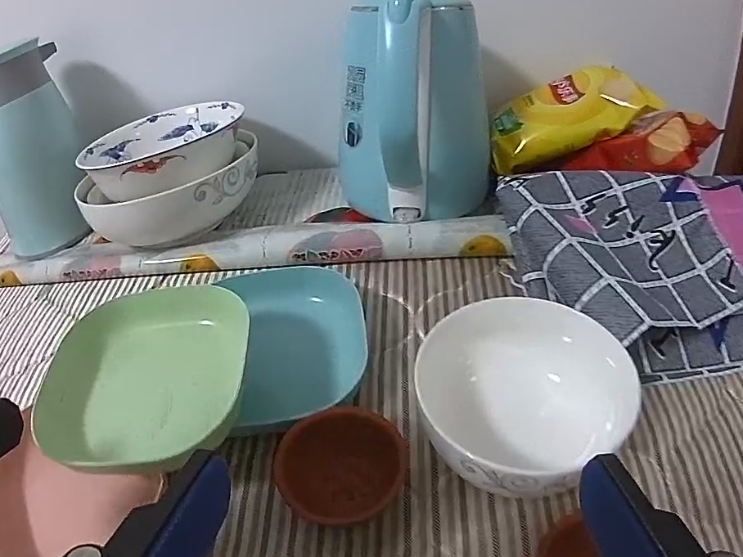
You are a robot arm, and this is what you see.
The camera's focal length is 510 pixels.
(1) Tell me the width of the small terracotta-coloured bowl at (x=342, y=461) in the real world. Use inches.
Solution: 2.8 in
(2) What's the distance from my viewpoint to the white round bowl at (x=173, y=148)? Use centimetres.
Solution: 37.6 cm
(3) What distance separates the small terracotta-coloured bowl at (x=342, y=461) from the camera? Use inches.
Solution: 11.0 in
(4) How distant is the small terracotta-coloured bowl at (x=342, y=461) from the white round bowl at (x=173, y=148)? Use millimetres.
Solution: 294 mm
